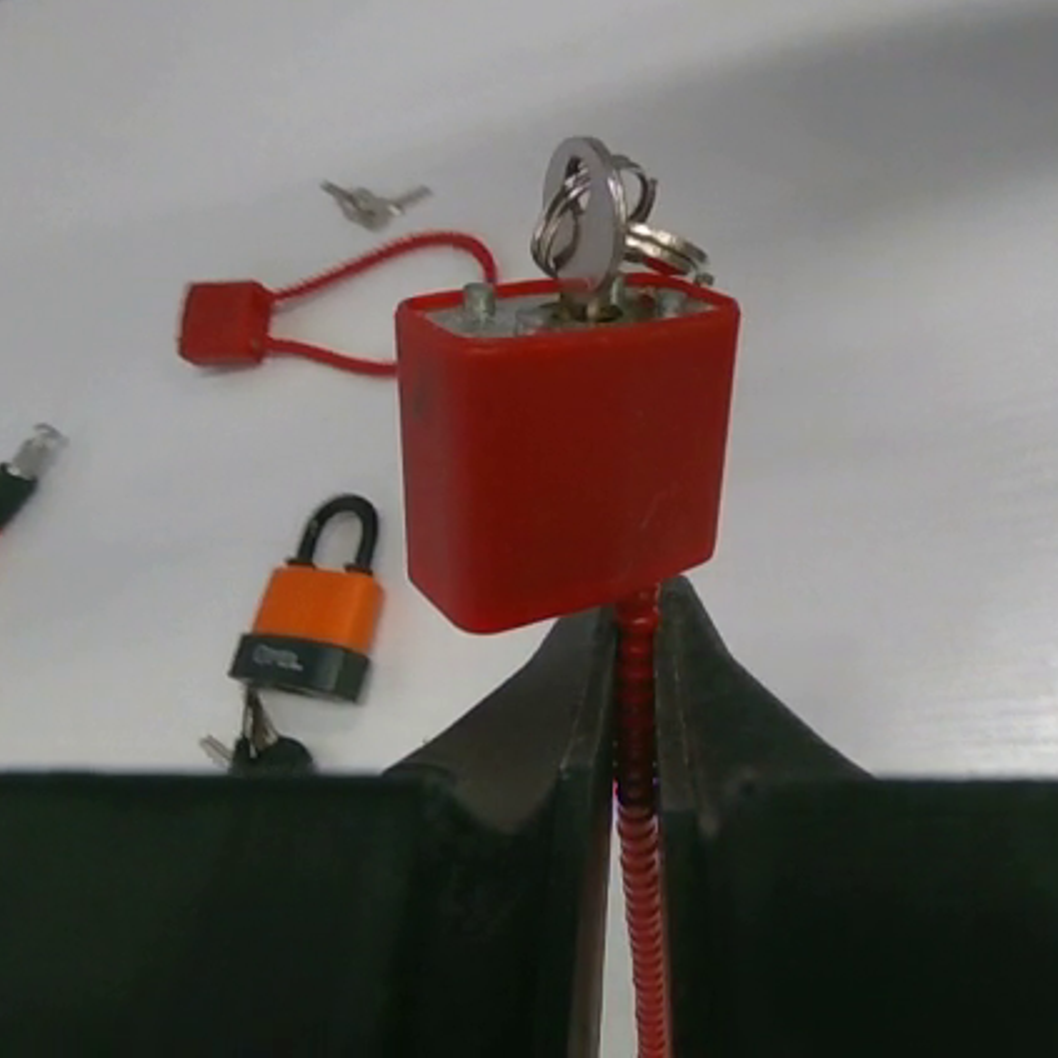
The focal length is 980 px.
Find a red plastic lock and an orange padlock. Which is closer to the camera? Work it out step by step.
Red plastic lock: at (561, 446), depth ≈ 9.0 cm
Orange padlock: at (311, 639), depth ≈ 32.4 cm
Depths: 9.0 < 32.4
Answer: red plastic lock
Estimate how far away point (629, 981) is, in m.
0.274
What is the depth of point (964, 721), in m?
0.272
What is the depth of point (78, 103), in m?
0.514
